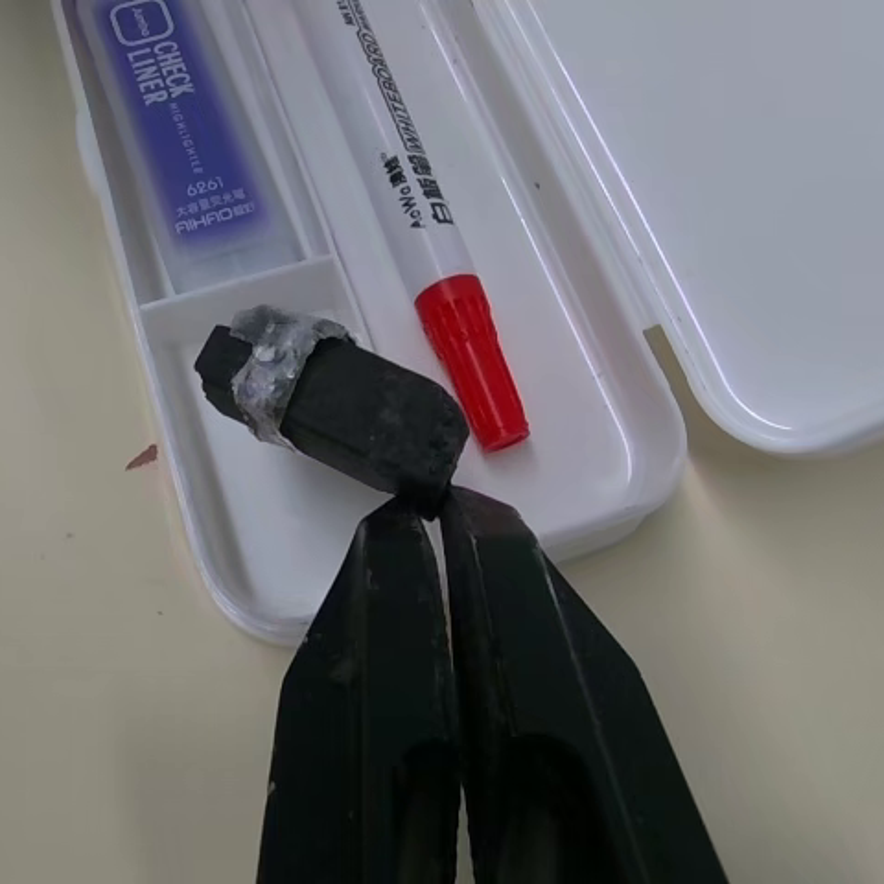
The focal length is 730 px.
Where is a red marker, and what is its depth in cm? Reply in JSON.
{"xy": [383, 139], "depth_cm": 14.6}
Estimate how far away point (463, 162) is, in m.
0.154
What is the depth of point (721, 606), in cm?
13.1
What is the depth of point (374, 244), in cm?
14.4
